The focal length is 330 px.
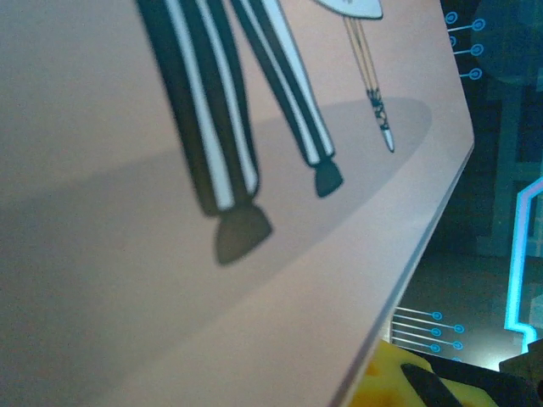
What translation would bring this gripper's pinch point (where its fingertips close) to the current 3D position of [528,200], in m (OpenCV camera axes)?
(0.416, -0.038, 0.438)

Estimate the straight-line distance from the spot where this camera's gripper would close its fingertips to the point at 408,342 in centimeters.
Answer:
70.4

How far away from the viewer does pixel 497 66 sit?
1.691ft

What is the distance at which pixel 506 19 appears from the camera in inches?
19.61

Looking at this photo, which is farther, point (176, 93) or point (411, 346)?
point (411, 346)

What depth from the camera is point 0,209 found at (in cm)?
2.5

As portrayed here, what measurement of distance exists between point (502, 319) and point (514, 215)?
7.58 inches

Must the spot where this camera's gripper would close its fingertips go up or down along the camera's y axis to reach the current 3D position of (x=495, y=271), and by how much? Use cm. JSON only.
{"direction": "down", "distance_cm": 8.7}

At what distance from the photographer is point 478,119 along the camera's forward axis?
1.782 ft

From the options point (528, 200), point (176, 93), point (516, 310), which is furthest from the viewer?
point (516, 310)

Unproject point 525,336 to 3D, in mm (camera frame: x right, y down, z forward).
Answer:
(445, 233, 573)

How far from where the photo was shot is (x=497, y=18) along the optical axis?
1.651ft

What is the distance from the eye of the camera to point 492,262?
1.890ft

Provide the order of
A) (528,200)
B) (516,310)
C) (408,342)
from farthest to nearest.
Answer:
(408,342)
(516,310)
(528,200)

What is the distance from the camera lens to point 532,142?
0.513m

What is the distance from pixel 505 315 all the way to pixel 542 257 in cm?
12.3

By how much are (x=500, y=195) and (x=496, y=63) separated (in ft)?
0.699

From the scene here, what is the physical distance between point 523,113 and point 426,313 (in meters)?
0.397

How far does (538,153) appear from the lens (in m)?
0.512

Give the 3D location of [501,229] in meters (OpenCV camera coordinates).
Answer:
(0.393, 0.045, 0.560)

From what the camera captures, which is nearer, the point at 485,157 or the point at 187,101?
the point at 187,101

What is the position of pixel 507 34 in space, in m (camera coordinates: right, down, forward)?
(0.362, -0.259, 0.501)

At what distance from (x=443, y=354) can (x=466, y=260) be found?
0.206 meters

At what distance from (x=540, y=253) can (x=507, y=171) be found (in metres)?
0.146

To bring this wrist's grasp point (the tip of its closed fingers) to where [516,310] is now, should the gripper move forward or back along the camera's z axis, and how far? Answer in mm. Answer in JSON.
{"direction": "forward", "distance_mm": 479}

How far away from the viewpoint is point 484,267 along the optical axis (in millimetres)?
585

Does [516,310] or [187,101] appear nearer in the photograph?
[187,101]
